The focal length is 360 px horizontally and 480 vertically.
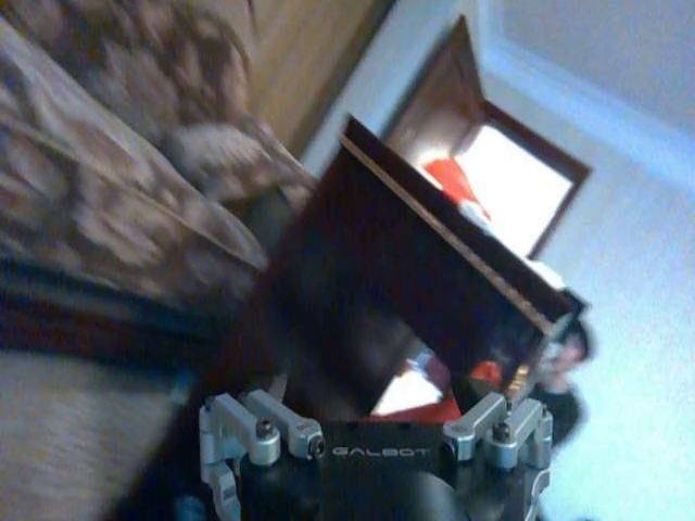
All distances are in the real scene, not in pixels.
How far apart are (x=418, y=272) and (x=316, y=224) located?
217 mm

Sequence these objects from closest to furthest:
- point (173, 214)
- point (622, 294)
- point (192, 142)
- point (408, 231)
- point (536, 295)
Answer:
1. point (536, 295)
2. point (408, 231)
3. point (173, 214)
4. point (192, 142)
5. point (622, 294)

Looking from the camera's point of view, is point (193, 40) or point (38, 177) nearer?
point (38, 177)

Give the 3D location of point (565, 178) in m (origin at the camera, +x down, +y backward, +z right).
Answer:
(-0.518, -2.836, 1.717)

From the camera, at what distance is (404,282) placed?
2.004ft

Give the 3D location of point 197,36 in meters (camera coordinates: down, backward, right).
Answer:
(-0.665, -1.366, -0.604)

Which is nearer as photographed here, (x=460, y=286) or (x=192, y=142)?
(x=460, y=286)

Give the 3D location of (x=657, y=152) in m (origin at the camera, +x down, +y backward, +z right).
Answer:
(-0.625, -2.626, 2.282)

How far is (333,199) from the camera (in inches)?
27.35

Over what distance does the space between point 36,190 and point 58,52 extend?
620 mm

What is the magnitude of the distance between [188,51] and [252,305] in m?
1.039

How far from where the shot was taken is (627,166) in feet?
8.874

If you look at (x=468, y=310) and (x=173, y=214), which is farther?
(x=173, y=214)

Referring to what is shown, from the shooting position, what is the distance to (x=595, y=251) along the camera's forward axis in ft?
8.663

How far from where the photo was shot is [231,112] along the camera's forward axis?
5.226 feet

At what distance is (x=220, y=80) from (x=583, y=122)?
2.829 metres

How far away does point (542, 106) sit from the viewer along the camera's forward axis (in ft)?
9.893

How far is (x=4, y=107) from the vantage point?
1.846 feet

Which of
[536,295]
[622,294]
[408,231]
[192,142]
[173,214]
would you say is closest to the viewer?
[536,295]

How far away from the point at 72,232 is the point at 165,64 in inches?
31.31

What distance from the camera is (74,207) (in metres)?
0.668

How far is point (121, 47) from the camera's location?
44.91 inches

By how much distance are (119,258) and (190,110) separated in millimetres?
795
